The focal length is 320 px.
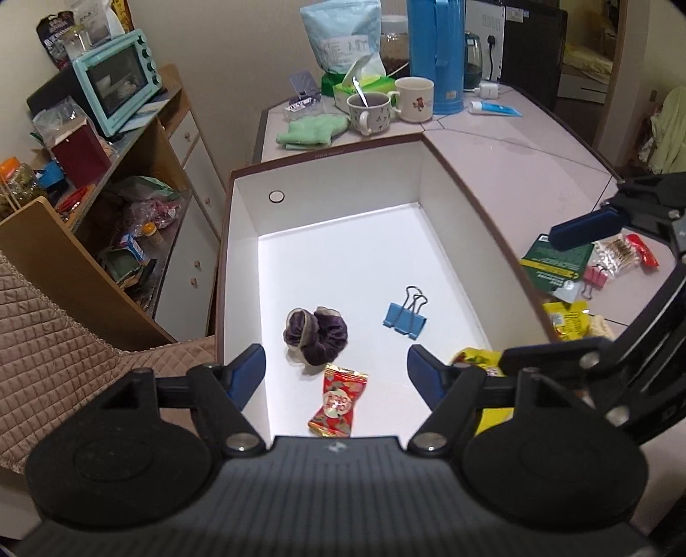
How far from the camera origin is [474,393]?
80 millimetres

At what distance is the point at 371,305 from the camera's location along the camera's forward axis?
35.6 centimetres

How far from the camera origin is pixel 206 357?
68.6 centimetres

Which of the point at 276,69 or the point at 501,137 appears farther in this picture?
the point at 276,69

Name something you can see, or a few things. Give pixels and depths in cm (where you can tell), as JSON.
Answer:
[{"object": "red wrapper", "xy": [643, 251]}, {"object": "pink clip", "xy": [596, 274], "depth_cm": 31.5}, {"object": "green cloth", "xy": [311, 131], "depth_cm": 58.2}, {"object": "teal oven", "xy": [118, 82], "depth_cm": 74.7}, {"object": "purple scrunchie", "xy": [316, 339], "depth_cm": 29.6}, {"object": "green packet", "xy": [553, 259], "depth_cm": 33.4}]

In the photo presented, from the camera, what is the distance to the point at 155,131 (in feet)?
2.889

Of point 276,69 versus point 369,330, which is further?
point 276,69

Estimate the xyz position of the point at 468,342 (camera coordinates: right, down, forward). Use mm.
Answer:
(139, 74, 311)

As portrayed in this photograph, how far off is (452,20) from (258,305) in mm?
629

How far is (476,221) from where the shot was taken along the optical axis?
0.280m

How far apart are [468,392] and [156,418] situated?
0.082 metres

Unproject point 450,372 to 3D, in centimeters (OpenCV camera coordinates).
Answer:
(4.0, 3.5, 10.3)

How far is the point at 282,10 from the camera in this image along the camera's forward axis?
87.8cm

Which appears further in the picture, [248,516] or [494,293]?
[494,293]

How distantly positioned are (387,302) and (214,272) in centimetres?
103.1

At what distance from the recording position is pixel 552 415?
0.058 metres

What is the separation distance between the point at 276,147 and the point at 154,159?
0.648 meters

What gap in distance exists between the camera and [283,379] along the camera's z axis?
31.4 cm
